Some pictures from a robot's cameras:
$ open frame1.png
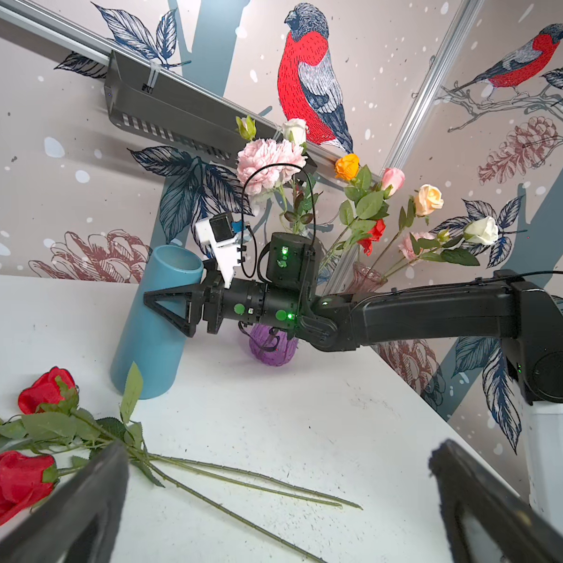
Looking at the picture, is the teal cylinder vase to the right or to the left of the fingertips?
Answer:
Left
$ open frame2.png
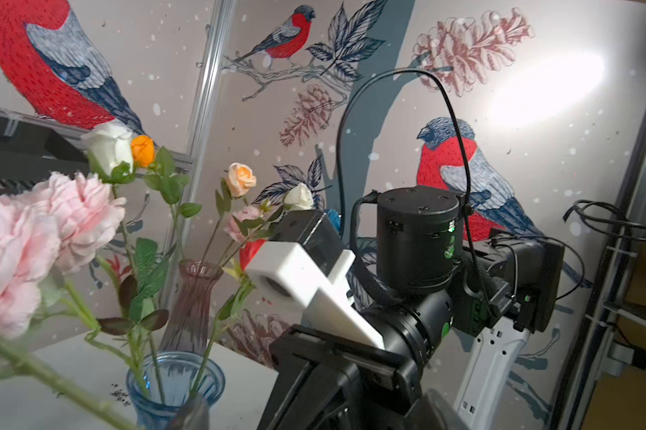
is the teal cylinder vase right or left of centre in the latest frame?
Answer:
Left
